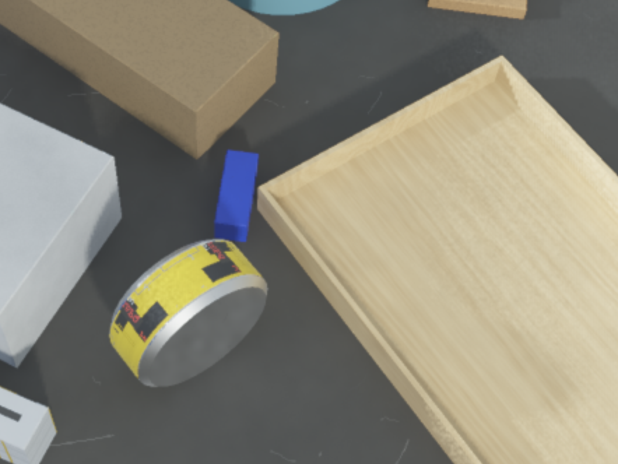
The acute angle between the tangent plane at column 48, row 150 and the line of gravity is 90°.
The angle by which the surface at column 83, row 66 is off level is 90°.
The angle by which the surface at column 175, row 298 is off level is 16°.
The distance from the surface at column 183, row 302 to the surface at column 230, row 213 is 116 millimetres.
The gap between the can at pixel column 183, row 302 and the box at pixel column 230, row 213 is 37 millimetres.
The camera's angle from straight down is 31°.
